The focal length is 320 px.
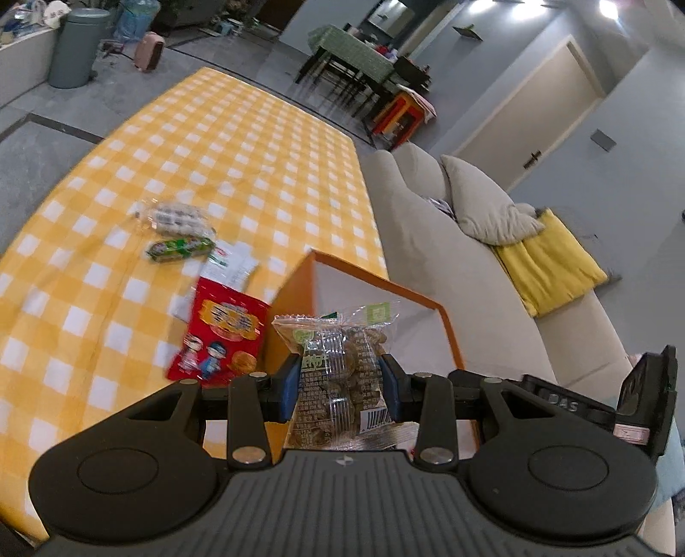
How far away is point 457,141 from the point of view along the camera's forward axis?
98.08 inches

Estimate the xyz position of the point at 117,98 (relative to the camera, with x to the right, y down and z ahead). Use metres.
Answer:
(-1.112, -0.920, 1.060)

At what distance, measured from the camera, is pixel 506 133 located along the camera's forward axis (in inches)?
95.35

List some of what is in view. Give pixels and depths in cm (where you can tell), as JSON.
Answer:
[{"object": "orange box", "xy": [296, 300], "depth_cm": 32.2}, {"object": "red snack bag", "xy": [223, 339], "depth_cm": 30.9}, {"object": "beige sofa", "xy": [450, 266], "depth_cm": 87.7}, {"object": "checked tablecloth", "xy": [214, 150], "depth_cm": 54.3}, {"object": "grey bin", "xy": [75, 47]}, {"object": "white sachet", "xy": [231, 264], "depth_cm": 39.7}]

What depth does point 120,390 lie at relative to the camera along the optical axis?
23.3 centimetres

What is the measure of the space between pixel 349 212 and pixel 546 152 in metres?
2.967

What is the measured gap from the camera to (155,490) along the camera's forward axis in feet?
0.141

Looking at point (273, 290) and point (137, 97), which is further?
point (137, 97)

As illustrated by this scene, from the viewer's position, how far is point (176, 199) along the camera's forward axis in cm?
41.5

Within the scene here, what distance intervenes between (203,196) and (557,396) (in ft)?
1.653

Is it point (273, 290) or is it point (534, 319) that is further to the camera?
point (534, 319)

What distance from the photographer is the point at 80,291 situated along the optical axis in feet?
0.832

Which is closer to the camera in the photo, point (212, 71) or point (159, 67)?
point (212, 71)

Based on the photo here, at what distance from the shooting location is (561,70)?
71.26 inches

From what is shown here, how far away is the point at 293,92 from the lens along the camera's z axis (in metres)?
2.573

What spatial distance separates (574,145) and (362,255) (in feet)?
5.825

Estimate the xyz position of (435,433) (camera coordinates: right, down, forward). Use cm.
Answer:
(2.2, 3.5, 6.8)

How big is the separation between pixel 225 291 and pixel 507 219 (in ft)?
3.941
